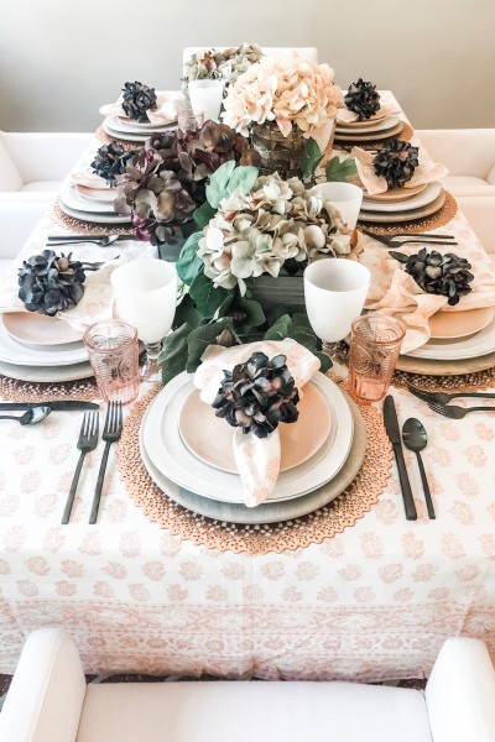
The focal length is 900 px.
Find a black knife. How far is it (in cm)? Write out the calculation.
Location: (399, 456)
Edges: (386, 397), (412, 520)
Apparent size = √((412 − 386)² + (520 − 397)²) = 126 px
Physical size ≈ 16.7 cm
Distance = focal length × physical size / apparent size = 900 × 16.7 / 126 = 119.3 cm
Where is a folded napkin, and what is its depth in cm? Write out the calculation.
Location: (248, 443)
Edges: (253, 343), (255, 505)
Apparent size = √((255 − 253)² + (505 − 343)²) = 162 px
Physical size ≈ 19.5 cm
Distance = focal length × physical size / apparent size = 900 × 19.5 / 162 = 108.3 cm
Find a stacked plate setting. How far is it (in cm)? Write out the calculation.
Location: (212, 461)
Edges: (142, 452), (363, 454)
Apparent size = √((363 − 142)² + (454 − 452)²) = 221 px
Physical size ≈ 27.5 cm
Distance = focal length × physical size / apparent size = 900 × 27.5 / 221 = 112.0 cm
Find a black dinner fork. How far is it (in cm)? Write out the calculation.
Location: (109, 439)
Edges: (90, 524), (118, 402)
Apparent size = √((118 − 90)² + (524 − 402)²) = 125 px
Physical size ≈ 16.8 cm
Distance = focal length × physical size / apparent size = 900 × 16.8 / 125 = 121.0 cm
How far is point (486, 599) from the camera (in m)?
1.10
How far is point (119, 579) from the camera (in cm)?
108.2
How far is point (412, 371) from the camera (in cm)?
128.4
